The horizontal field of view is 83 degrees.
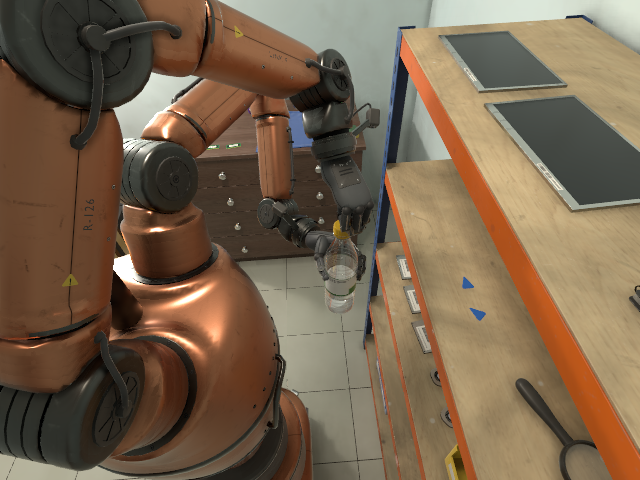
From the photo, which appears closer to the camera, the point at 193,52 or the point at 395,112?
the point at 193,52

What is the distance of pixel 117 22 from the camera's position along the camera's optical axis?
0.256 metres

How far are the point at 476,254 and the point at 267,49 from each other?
63.0cm

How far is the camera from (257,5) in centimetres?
163.0

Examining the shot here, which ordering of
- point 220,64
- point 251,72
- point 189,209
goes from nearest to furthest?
point 220,64 → point 251,72 → point 189,209

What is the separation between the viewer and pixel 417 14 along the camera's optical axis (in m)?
1.698

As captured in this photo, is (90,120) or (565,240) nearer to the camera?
(90,120)

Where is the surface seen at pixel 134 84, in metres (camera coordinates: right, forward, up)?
(-0.142, 0.278, 0.119)

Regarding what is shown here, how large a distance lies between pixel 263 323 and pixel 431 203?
533 millimetres

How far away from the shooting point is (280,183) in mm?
761

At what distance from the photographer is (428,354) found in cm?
102.1

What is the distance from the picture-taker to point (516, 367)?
0.639 metres

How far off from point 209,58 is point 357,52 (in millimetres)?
1687

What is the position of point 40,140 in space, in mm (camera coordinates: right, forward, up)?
(-194, 253, 69)

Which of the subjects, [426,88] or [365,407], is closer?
[426,88]

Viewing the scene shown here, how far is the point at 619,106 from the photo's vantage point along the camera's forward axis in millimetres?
540

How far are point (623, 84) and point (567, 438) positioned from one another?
0.562 metres

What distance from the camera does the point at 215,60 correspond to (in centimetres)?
33.9

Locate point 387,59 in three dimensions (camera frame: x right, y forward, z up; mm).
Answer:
(342, 1843, 914)

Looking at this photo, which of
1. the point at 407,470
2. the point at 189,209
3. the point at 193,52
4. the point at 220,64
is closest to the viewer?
the point at 193,52

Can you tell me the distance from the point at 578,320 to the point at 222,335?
0.448m

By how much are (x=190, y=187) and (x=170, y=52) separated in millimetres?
309

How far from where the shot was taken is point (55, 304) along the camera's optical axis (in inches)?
11.50
